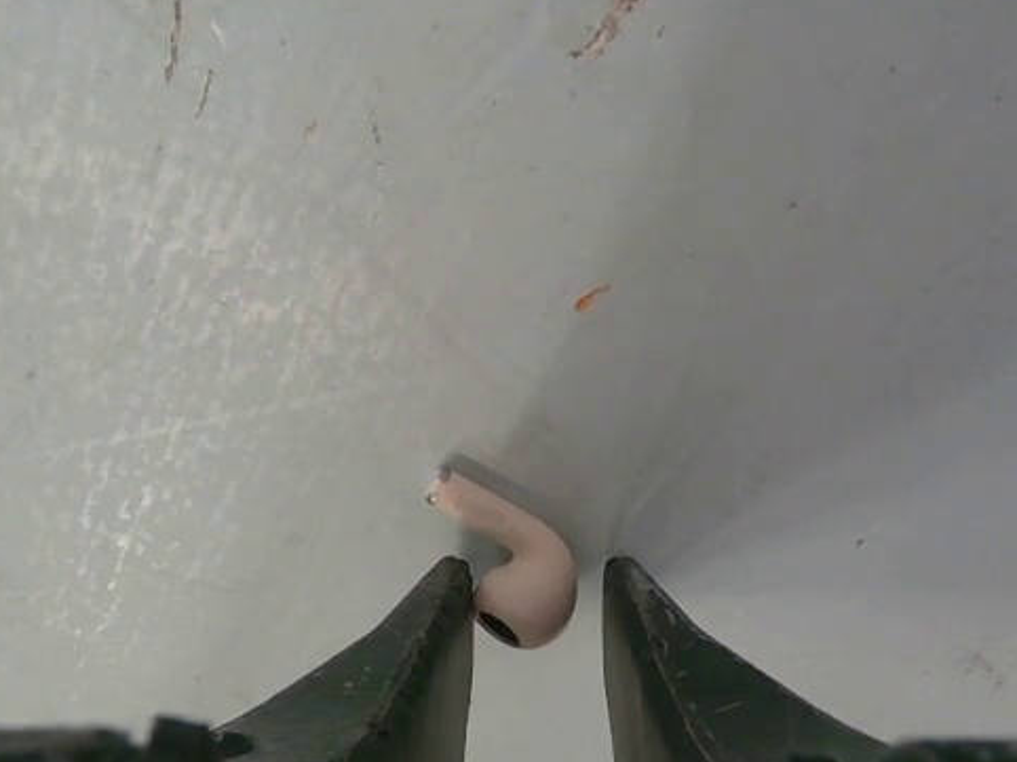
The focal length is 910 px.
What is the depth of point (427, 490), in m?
0.144
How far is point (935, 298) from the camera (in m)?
0.120
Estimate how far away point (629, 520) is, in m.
0.144
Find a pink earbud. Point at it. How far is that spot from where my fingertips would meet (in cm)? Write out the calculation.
Where the fingertips would meet: at (532, 575), depth ≈ 14.9 cm
Pink earbud: at (505, 532), depth ≈ 14.4 cm
Ahead = object depth - fingertip depth = 14.4 - 14.9 = -0.5 cm
Right of the fingertips ≈ -0.4 cm
Down from the fingertips ≈ -0.7 cm
Total distance = √(ahead² + right² + down²) = √((-0.5)² + (-0.4)² + (-0.7)²) = 0.9 cm
